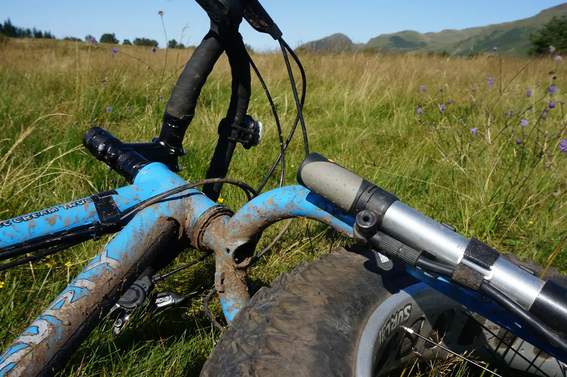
(1) What's nearer the camera in this picture, the surface at (x=136, y=232) or the surface at (x=377, y=213)? Answer in JSON.
Solution: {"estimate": "surface at (x=377, y=213)"}
(2) how far is it the black velcro strap located at (x=107, y=213) to the surface at (x=107, y=217)
Measure in metres. Answer in JSON.
Solution: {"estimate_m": 0.007}
(3) Tell me if the black velcro strap located at (x=107, y=213) is nearer to the camera than 1.2 metres. Answer in JSON.
Solution: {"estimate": true}
(4) What's the camera depth reading for the surface at (x=121, y=199) in metres? Answer in JSON.
Solution: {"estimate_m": 0.662}
